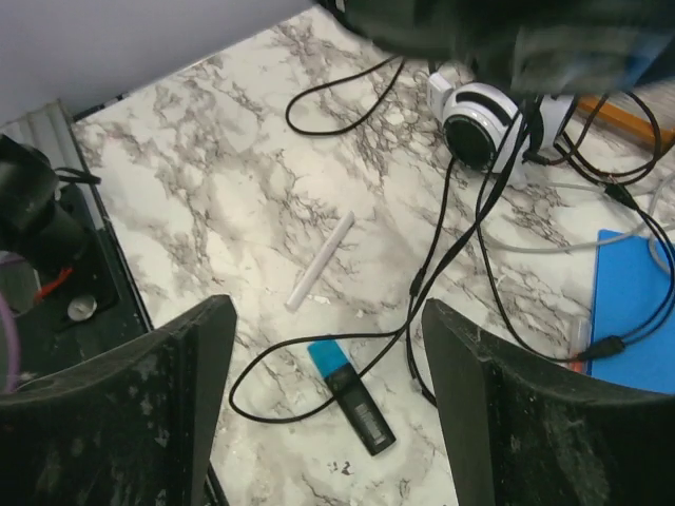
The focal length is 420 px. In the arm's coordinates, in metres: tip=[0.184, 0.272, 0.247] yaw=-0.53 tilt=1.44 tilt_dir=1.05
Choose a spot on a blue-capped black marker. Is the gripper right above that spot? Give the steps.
Blue-capped black marker: pixel (355, 397)
Where the gripper would land: (365, 424)
Error right in the picture ≈ -0.006 m
Error up in the picture ≈ 0.021 m
Picture right, in the arm's axes = (cos(yaw), sin(yaw)) = (cos(-0.53), sin(-0.53)) = (0.863, -0.506)
Picture up, in the arm's axes = (-sin(yaw), cos(yaw)) = (0.506, 0.863)
Move = error right × picture right + error up × picture up = -0.006 × (0.863, -0.506) + 0.021 × (0.506, 0.863) = (0.005, 0.021) m
New position = tip + move = (0.184, 0.272) + (0.005, 0.021) = (0.189, 0.293) m
Distance to move = √(0.005² + 0.021²) = 0.022 m
Lined up (within 0.02 m)? 0.022 ≥ 0.02, so no
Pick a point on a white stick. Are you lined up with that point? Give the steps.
White stick: pixel (322, 261)
Where the gripper would land: (365, 424)
Error right in the picture ≈ -0.036 m
Error up in the picture ≈ 0.155 m
Picture right, in the arm's axes = (cos(yaw), sin(yaw)) = (cos(-0.53), sin(-0.53)) = (0.863, -0.506)
Picture up, in the arm's axes = (-sin(yaw), cos(yaw)) = (0.506, 0.863)
Move = error right × picture right + error up × picture up = -0.036 × (0.863, -0.506) + 0.155 × (0.506, 0.863) = (0.047, 0.152) m
New position = tip + move = (0.184, 0.272) + (0.047, 0.152) = (0.231, 0.424) m
Distance to move = √(0.047² + 0.152²) = 0.159 m
Lined up (within 0.02 m)? 0.159 ≥ 0.02, so no
